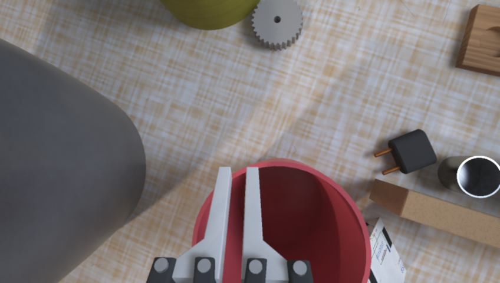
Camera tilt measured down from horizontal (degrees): 83
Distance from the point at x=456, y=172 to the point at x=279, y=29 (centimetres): 21.1
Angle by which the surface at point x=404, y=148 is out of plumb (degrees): 90
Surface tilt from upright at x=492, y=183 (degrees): 0
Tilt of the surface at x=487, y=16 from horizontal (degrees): 0
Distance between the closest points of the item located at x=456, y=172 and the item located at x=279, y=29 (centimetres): 19.0
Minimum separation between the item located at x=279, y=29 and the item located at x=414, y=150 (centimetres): 13.9
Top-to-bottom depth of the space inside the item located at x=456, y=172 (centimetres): 2.3
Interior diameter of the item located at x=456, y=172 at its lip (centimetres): 3.4
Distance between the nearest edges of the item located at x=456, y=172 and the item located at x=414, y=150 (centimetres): 0.9
